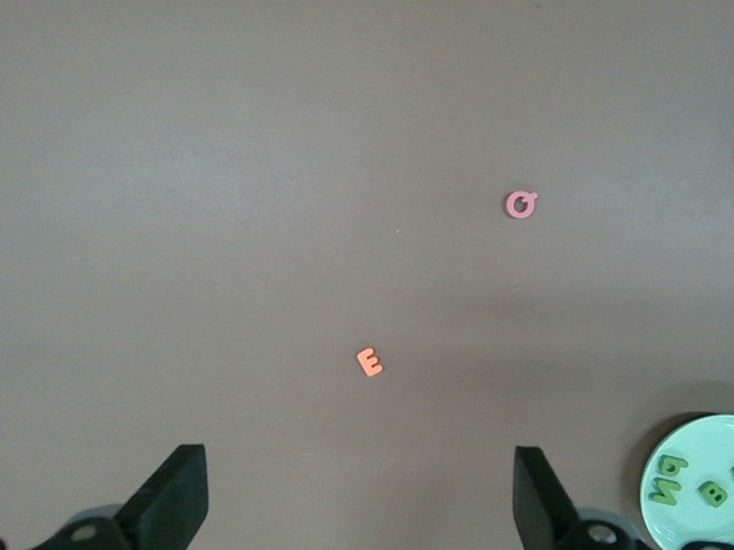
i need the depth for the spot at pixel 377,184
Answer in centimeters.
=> It's about 62.0 cm away.
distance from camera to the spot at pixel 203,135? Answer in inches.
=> About 24.4 in.
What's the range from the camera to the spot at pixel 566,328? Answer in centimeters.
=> It's 63.1 cm away.
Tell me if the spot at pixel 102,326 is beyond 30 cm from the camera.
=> Yep
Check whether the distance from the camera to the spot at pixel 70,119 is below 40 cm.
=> Nope
